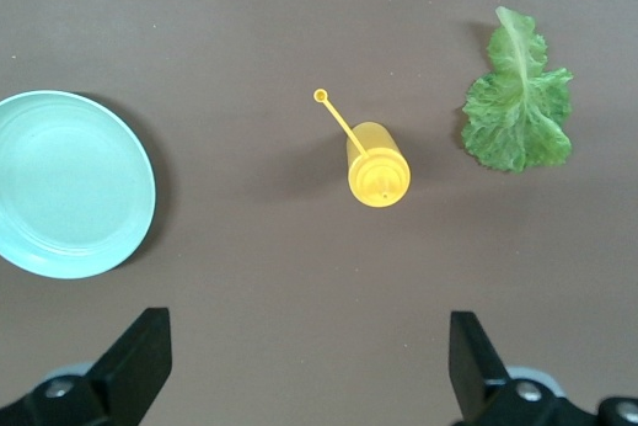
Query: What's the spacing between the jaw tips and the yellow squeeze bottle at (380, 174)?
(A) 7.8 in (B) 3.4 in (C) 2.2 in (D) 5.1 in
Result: A
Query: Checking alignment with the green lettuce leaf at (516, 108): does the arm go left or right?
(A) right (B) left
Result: A
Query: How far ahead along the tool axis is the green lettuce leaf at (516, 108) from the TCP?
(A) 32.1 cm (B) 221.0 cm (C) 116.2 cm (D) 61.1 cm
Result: A
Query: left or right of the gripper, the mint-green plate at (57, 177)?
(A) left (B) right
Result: A
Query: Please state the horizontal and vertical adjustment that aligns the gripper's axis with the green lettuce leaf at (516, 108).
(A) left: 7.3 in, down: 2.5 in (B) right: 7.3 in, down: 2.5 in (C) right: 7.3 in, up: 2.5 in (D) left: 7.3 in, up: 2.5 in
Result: C
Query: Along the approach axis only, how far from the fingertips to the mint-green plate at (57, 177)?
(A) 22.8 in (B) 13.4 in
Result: B
